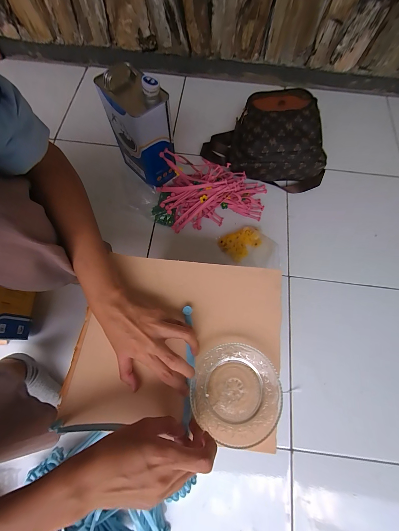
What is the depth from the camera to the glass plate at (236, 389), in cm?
28.7
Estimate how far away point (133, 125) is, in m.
0.53
